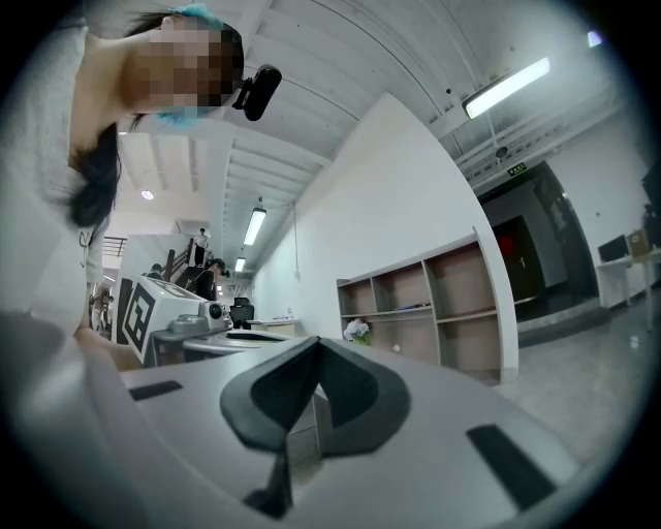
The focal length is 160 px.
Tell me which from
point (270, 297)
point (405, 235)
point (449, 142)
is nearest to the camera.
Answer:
point (405, 235)

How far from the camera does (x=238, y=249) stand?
3.77 m

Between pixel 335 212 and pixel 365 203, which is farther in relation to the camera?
pixel 335 212

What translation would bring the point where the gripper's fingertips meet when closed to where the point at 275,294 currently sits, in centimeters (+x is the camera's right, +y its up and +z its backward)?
(-99.3, -54.4, -274.8)

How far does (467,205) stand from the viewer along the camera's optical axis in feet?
1.91

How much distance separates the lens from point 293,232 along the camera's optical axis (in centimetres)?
238.1

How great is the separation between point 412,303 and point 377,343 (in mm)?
365

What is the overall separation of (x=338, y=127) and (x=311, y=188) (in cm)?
86.2

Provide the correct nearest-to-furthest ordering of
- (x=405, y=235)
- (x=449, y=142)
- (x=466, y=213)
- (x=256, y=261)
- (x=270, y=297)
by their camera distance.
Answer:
1. (x=466, y=213)
2. (x=405, y=235)
3. (x=449, y=142)
4. (x=270, y=297)
5. (x=256, y=261)

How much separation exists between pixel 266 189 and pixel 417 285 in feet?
7.76

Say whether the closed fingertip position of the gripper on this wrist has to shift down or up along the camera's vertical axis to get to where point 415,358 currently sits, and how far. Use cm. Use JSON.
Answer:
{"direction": "down", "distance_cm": 46.2}

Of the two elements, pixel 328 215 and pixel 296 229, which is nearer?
pixel 328 215

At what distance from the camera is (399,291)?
0.86 metres

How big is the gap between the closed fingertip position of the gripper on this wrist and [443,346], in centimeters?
74.8

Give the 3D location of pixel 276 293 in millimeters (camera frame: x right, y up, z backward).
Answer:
(-959, -565, -2799)

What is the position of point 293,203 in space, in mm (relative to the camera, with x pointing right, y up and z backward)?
(-581, 1039, -2538)

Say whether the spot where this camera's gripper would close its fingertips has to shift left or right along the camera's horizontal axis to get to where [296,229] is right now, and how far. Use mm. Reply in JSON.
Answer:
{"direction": "left", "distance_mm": 456}

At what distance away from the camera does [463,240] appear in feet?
1.71

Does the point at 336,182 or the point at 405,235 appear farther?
the point at 336,182

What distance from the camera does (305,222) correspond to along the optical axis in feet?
6.78

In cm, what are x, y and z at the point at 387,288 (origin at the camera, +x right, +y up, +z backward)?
(37.2, -15.6, -92.4)

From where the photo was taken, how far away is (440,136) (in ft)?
4.26

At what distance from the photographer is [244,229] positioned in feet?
9.98

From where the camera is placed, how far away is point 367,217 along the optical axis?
1.15 meters

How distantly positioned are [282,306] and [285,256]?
82.6cm

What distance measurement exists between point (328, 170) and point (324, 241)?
34.77 inches

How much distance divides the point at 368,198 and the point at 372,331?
975 millimetres
